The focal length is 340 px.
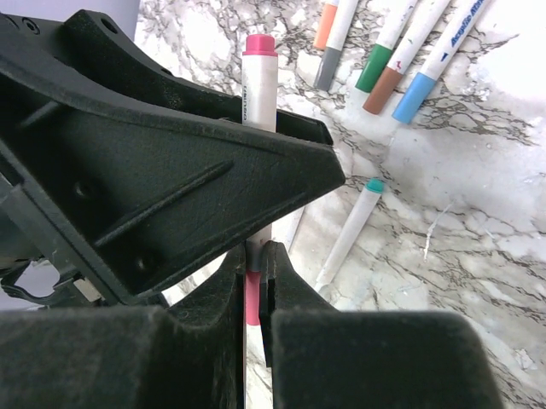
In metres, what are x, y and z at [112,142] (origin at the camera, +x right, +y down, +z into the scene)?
(-0.049, -0.019, 0.101)

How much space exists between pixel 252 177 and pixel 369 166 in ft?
0.51

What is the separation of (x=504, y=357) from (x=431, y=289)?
51 millimetres

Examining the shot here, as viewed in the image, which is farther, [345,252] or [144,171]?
[345,252]

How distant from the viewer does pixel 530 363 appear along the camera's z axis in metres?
0.18

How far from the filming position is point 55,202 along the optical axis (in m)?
0.10

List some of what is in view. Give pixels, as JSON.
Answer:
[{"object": "pink pen cap", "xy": [252, 300]}]

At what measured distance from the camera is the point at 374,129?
0.777 feet

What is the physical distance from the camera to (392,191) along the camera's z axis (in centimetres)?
23.0

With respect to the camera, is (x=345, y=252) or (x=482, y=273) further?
(x=345, y=252)

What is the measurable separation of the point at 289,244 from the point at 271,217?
19.2cm

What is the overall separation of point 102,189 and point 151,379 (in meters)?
0.09

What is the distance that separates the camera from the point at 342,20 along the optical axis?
24.1 cm

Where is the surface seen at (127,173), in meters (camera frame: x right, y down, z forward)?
(-0.046, -0.010, 0.105)

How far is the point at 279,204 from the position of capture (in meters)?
0.11

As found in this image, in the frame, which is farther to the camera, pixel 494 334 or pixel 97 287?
pixel 494 334

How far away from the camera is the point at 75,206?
10.0 centimetres

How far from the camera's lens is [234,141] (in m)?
0.10
